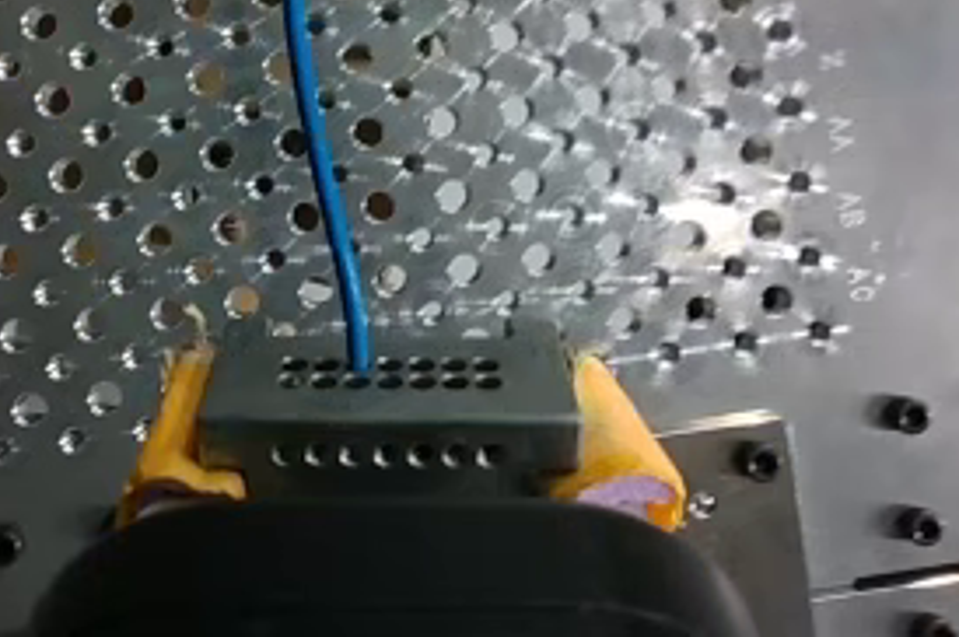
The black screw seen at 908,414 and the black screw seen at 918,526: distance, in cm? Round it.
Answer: 3 cm
